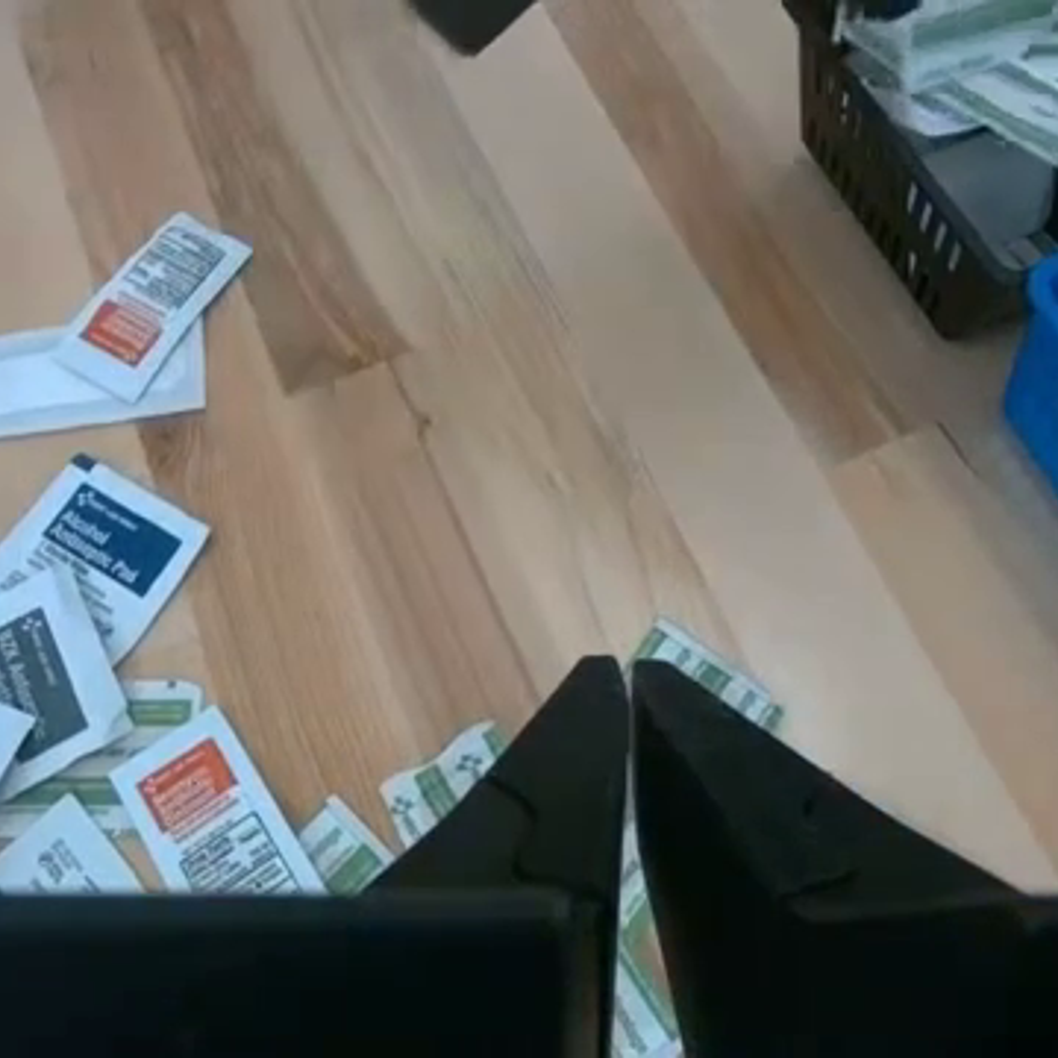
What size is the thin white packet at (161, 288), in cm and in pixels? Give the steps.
Physical span ≈ 6.1 cm
Edge pixels: (90, 380), (208, 229)
Span in pixels = √((208 - 90)² + (380 - 229)²) = 192 px
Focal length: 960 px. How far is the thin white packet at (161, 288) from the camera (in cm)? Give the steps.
Depth = focal length · physical span / span in pixels = 960 · 6.1 / 192 = 30.5 cm
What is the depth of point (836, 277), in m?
0.291
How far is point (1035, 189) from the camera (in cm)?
26.7
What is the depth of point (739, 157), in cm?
30.9
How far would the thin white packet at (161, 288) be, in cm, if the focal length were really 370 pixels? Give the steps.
Depth = focal length · physical span / span in pixels = 370 · 6.1 / 192 = 11.8 cm
